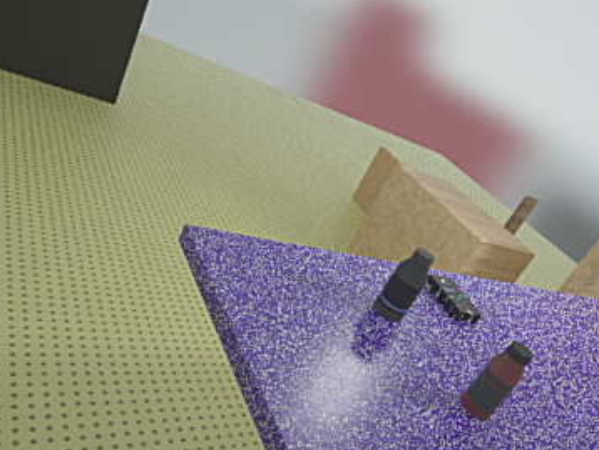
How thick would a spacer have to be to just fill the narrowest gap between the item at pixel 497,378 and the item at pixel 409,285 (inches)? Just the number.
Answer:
5.5
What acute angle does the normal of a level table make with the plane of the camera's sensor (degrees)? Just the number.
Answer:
22
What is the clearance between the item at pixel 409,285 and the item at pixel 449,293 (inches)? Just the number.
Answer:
4.9
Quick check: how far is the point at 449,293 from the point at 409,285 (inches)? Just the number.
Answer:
7.6
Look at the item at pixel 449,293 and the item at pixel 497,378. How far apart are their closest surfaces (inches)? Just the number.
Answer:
7.6
